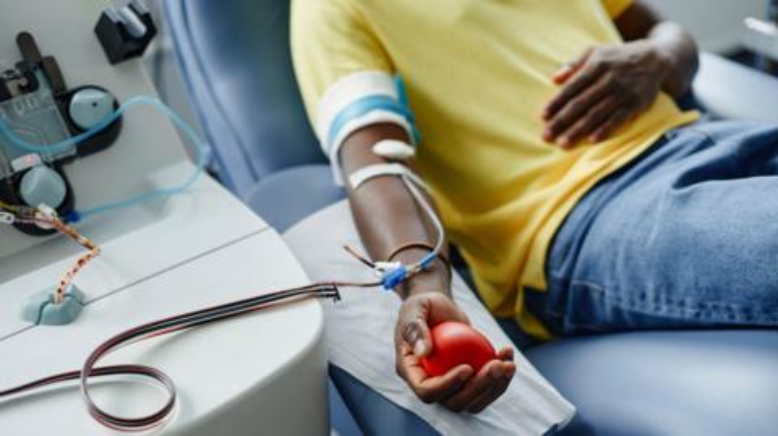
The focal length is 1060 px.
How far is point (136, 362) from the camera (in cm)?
99.0
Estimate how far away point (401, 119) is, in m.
1.325
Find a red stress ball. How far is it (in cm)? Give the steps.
Location: (457, 349)
Edge pixels: (422, 359), (490, 344)
Size in the image = sqrt((490 - 422)^2 + (359 - 344)^2) = 70 px
Actual size: about 6.8 cm
Depth = focal length * actual size / size in the image = 1060 * 6.8 / 70 = 103.0 cm
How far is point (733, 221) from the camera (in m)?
1.204
